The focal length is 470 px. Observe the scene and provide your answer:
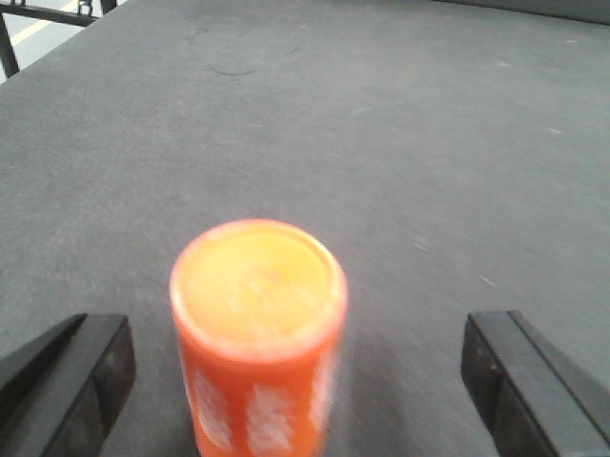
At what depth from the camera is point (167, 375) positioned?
16.5 cm

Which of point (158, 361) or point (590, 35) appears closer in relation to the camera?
point (158, 361)

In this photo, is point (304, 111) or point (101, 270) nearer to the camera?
point (101, 270)

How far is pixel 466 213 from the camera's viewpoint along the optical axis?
25.9 centimetres

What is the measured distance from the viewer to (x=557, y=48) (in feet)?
1.48

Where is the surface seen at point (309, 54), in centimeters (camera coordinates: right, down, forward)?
(1.2, -12.8, 39.4)

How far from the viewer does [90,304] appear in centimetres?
19.6

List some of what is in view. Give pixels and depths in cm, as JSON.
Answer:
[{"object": "upright orange cylinder", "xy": [258, 296], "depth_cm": 13.2}]

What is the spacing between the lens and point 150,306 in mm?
194

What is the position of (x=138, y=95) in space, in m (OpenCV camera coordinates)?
(-0.108, -0.078, 0.327)

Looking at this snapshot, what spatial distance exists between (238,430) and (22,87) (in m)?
0.30

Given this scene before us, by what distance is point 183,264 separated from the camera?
0.459 feet

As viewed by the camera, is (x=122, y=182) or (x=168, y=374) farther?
(x=122, y=182)

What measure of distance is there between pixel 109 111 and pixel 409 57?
0.25m

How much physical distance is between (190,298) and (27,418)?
5.3 centimetres

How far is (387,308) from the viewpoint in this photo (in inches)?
8.09

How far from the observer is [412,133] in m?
0.32

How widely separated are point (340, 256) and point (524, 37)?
1.188 ft
